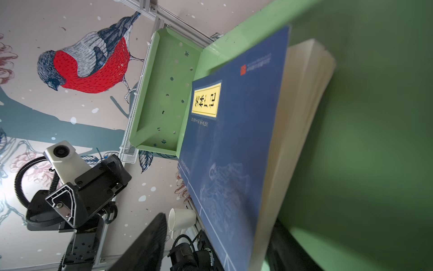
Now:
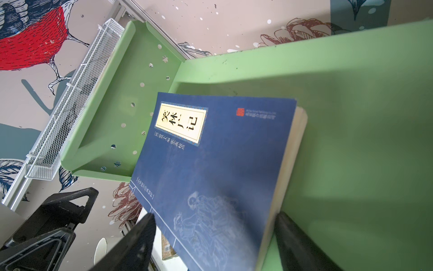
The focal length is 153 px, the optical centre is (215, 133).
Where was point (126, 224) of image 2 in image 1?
[188, 200]
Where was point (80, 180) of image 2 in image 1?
[152, 165]
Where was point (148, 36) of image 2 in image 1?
[170, 38]
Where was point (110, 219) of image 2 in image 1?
[176, 196]
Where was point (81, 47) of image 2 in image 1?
[139, 63]
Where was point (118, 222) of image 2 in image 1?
[182, 198]
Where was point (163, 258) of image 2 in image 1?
hidden
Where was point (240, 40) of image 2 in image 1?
hidden
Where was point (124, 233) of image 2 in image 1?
[188, 207]
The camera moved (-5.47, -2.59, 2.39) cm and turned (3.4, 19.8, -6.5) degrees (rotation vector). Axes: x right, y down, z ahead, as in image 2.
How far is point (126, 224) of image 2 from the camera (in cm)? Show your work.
Match in image 1: (188, 200)
Lens distortion: small, but non-square pixels can throw off triangulation
Estimated depth ~ 67.8 cm
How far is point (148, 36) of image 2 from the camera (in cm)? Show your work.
Match in image 1: (170, 38)
Lens distortion: small, but non-square pixels can throw off triangulation
Estimated depth ~ 20.9 cm
